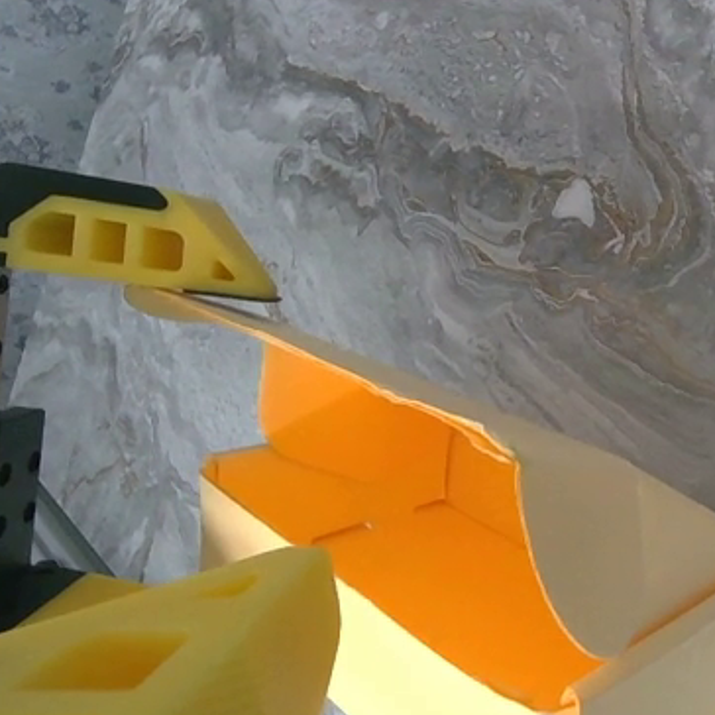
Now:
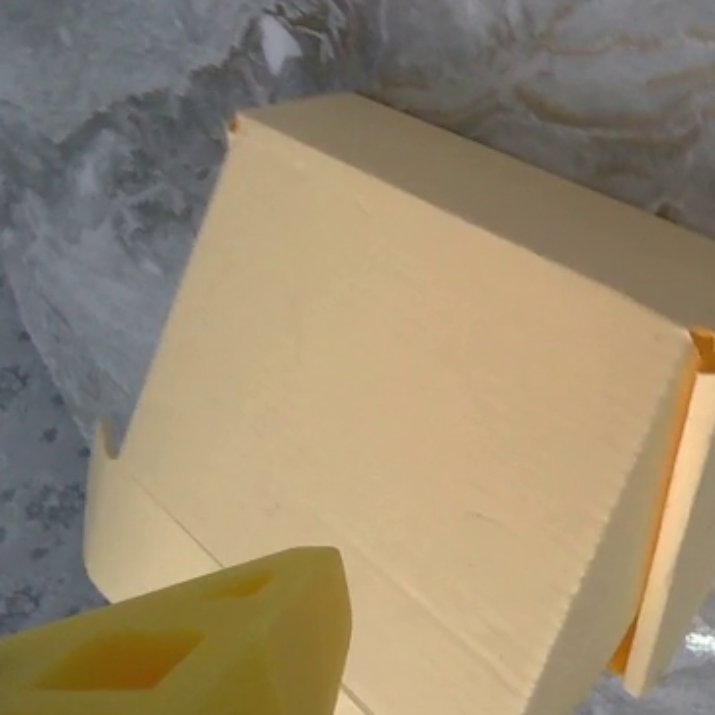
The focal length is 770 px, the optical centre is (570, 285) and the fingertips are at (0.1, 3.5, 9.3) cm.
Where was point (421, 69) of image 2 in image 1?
[681, 325]
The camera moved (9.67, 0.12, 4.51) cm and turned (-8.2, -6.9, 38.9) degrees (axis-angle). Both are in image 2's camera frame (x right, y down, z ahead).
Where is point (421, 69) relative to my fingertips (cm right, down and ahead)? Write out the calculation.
In image 1: (681, 325)
Lens distortion: small
Without the rotation = (681, 325) rotated by (8.2, 6.9, -38.9) degrees = (736, 110)
Disparity in x = 736 − 421 = 315 px
Pixels from centre = 736 − 570 = 166 px
Depth = (focal length × move right − pixels from centre × move ahead) / disparity = (770 × 9.67 − 166 × 4.51) / 315 = (7445.9 − 748.66) / 315 = 6697.24 / 315 = 21.3 cm
Right of the camera = (x − centre x) × depth / focal length = (421 − 570) × 21.3 / 770 = -4.1 cm
Down from the camera = (y − centre y) × depth / focal length = (69 − 285) × 21.3 / 770 = -6.0 cm
From the fingertips = (right, down, depth) − fingertips = (-4.1, -6.0, 21.3) − (0.1, 3.5, 9.3) = (-4.2, -9.5, 12.0) cm
If I closed now, would that point be between the fingertips? no
